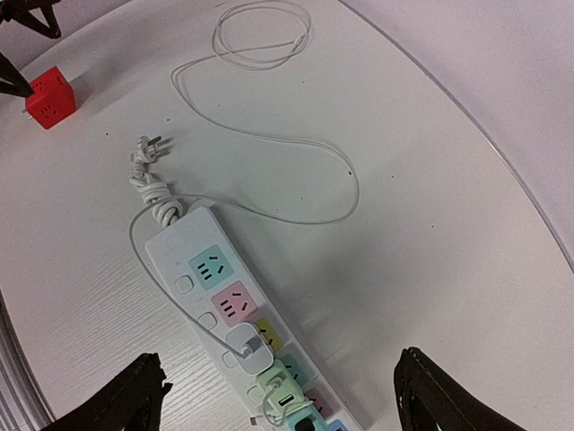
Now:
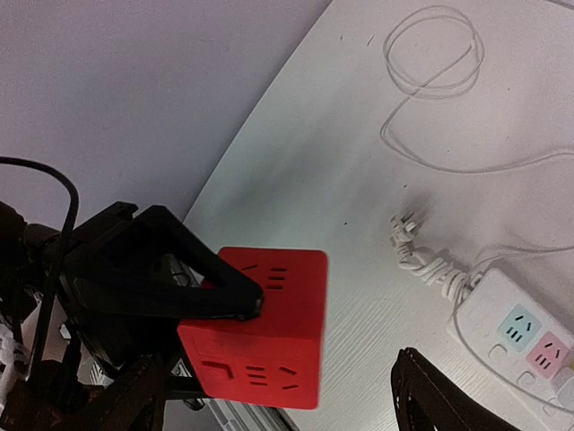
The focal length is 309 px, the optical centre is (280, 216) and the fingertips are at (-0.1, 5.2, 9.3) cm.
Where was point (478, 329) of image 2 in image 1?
[172, 254]
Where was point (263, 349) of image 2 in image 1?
out of view
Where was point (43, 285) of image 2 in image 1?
out of view
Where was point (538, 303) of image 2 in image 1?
[237, 253]
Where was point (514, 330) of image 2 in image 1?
[205, 268]
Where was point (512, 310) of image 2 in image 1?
[208, 248]
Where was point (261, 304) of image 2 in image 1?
out of view
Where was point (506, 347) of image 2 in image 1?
[193, 281]
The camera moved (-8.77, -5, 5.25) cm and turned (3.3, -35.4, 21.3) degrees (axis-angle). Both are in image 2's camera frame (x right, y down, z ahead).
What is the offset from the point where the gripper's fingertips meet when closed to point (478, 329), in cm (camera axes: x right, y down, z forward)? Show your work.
Match in image 1: (172, 254)
Lens distortion: too large to triangulate
Depth by eye ≈ 23.7 cm
Right of the camera ≈ 18.7 cm
Down from the camera ≈ 10.7 cm
Offset = (right, down, depth) − fingertips = (18.7, 10.7, 23.7) − (-0.1, 5.2, 9.3) = (18.8, 5.5, 14.4) cm
Would the fingertips close on that exact spot? no
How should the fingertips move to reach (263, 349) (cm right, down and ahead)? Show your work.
Match in image 1: out of view, so can't triangulate
Depth by eye ≈ 11.2 cm
Right of the camera ≈ -0.7 cm
Down from the camera ≈ 5.2 cm
Offset = (right, down, depth) − fingertips = (-0.7, 5.2, 11.2) − (-0.1, 5.2, 9.3) = (-0.6, 0.0, 1.9) cm
Would the fingertips close on that exact spot? no
